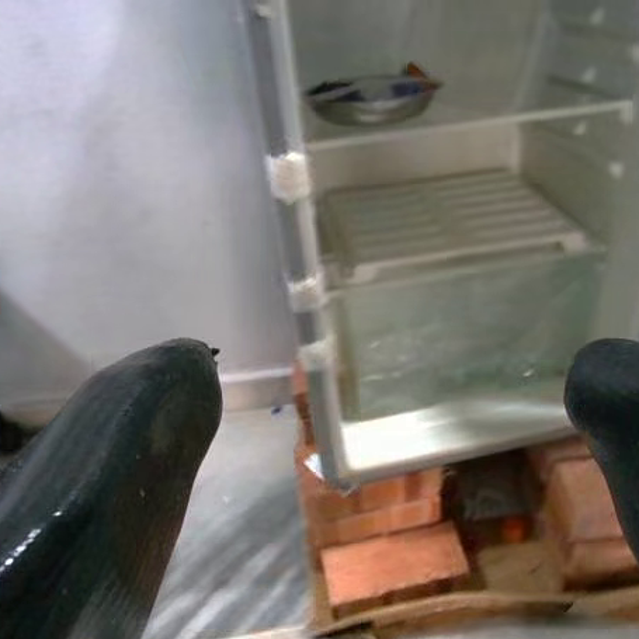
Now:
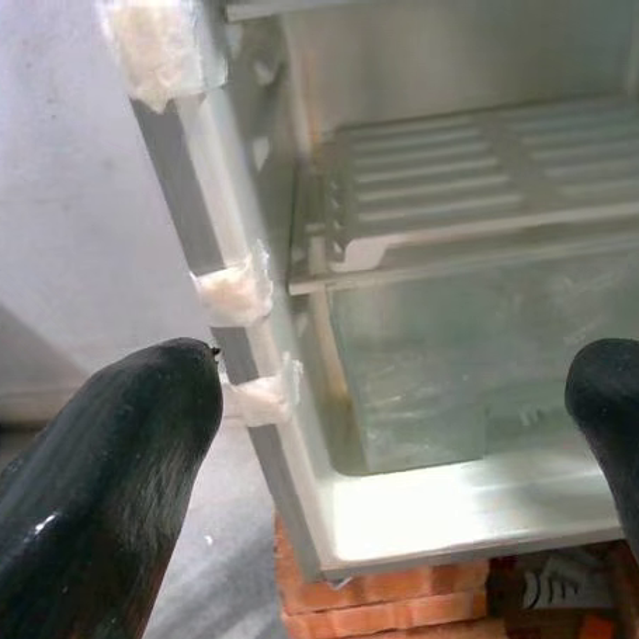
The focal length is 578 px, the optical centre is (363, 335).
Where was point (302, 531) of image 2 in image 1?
[328, 448]
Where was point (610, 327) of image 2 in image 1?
[507, 314]
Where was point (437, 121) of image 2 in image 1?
[393, 187]
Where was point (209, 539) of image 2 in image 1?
[226, 499]
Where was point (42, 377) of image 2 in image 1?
[69, 384]
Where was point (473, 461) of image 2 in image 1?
[428, 407]
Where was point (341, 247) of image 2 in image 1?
[350, 269]
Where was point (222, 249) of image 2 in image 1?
[305, 269]
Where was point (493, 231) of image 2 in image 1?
[438, 258]
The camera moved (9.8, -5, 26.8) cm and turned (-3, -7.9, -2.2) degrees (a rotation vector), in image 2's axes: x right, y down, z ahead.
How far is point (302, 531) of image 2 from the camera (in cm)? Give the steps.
Same point in image 1: (328, 448)
Lens distortion: small
Without the rotation = (328, 448) rotated by (3, 7.9, 2.2) degrees = (404, 417)
Shift in y = 417 − 531 = -114 px
Pixels from centre = 417 − 335 = 82 px
Depth = (focal length × move down − pixels from centre × move ahead) ÷ shift = (578 × (-5) − 82 × 26.8) ÷ (-114) = (-2890 − 2197.6) ÷ (-114) = -5087.6 ÷ (-114) = 44.6 cm
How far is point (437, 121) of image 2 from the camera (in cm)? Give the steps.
Same point in image 1: (393, 187)
Lens distortion: small
Without the rotation = (393, 187) rotated by (3, 7.9, 2.2) degrees = (482, 154)
Shift in x = 482 − 437 = 45 px
Pixels from centre = 482 − 363 = 119 px
Depth = (focal length × move right − pixels from centre × move ahead) ÷ shift = (578 × 9.8 − 119 × 26.8) ÷ 45 = (5664.4 − 3189.2) ÷ 45 = 2475.2 ÷ 45 = 55.0 cm
